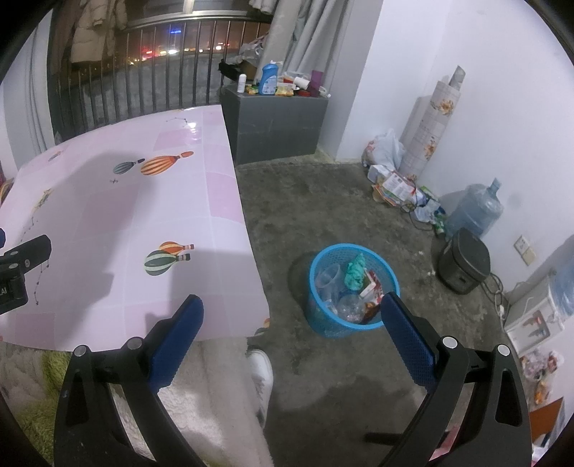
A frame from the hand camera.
From the lens, the point at [249, 271] is about 23 cm away.
Taking depth into account, the point at [290, 117] and the dark appliance at pixel [464, 260] are 114 cm apart.
Measured from the camera, the red-and-white wrapper at pixel [371, 287] is 58 cm away.
The dark appliance at pixel [464, 260] has a depth from the camera of 73 cm.
The estimated distance from the red-and-white wrapper at pixel [371, 287] to the white shoe at pixel [260, 374] is 37 cm.
